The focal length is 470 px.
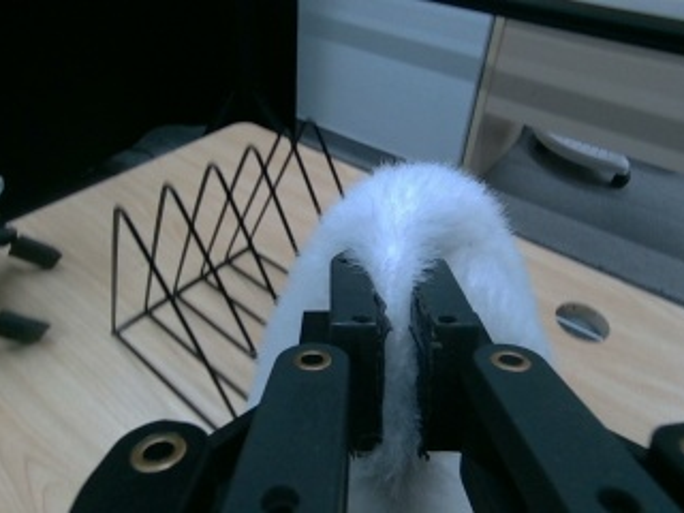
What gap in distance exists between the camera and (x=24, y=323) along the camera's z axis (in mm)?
374

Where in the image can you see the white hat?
[428,214]

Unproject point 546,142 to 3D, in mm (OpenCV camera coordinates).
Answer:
(808, -452, 1823)

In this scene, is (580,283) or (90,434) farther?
(580,283)

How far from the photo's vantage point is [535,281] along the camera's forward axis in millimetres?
479

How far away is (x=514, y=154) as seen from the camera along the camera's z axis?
191.4 centimetres

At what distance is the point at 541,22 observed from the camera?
93.2cm

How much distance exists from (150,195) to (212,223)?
0.102m

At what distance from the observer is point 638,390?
1.251ft

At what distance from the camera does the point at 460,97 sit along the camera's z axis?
1.462m

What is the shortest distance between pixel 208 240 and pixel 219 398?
198 mm

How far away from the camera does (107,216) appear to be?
1.754 ft

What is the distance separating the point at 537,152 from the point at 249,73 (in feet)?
3.954

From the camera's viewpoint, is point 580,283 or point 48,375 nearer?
point 48,375

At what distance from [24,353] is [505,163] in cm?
178.9

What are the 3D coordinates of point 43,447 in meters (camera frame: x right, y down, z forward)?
(-0.211, 0.135, 0.328)

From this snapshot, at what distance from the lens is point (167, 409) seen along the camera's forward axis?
0.355 metres

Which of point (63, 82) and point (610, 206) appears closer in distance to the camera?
point (63, 82)
